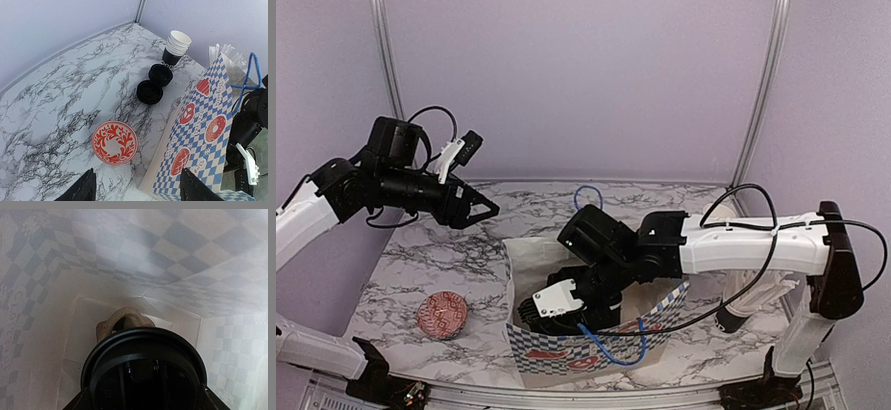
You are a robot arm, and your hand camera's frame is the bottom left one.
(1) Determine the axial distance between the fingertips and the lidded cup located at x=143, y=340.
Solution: 1.4 centimeters.
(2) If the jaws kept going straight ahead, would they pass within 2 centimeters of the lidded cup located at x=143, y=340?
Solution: Nope.
